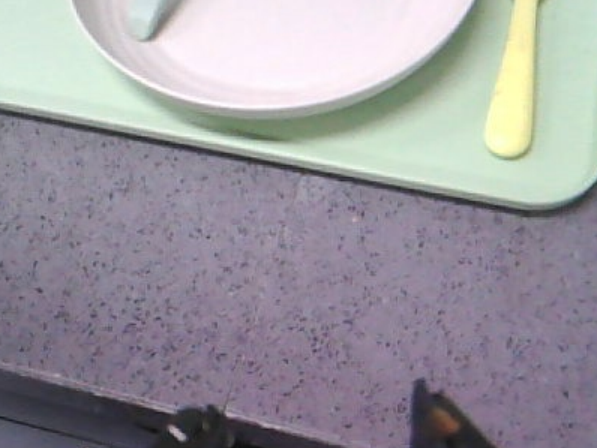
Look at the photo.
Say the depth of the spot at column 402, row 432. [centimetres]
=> about 29.8 cm
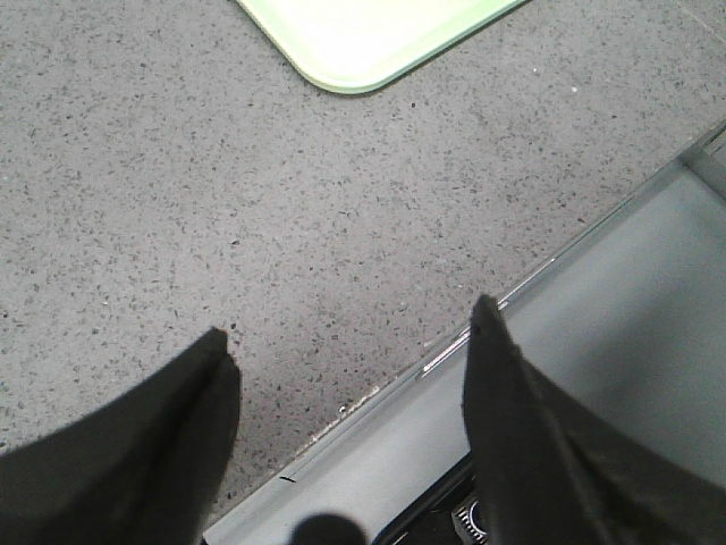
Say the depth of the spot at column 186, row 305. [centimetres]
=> about 25.9 cm
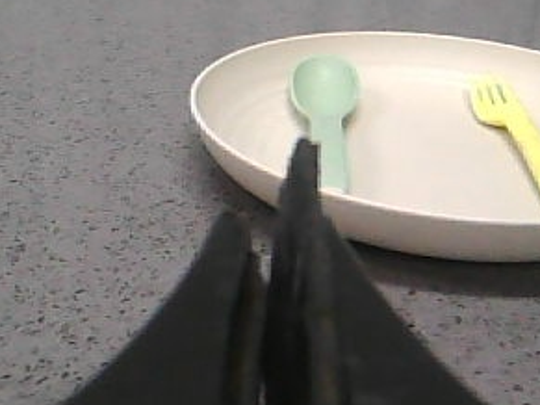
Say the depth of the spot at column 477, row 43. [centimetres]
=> about 49.8 cm
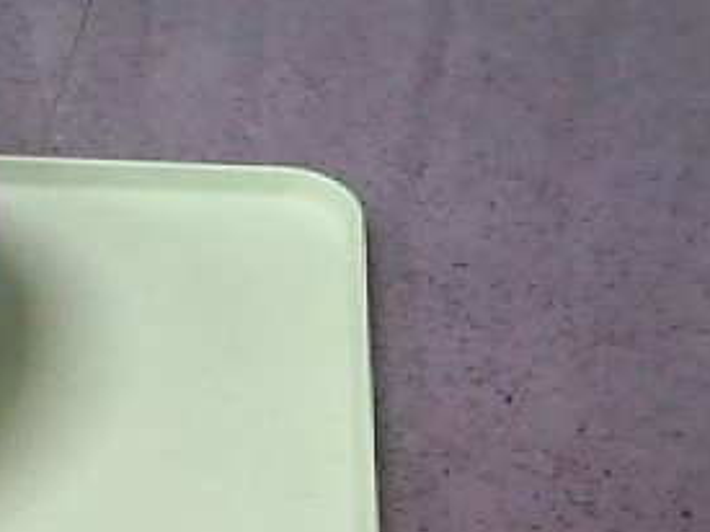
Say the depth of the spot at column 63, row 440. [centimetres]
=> about 39.9 cm
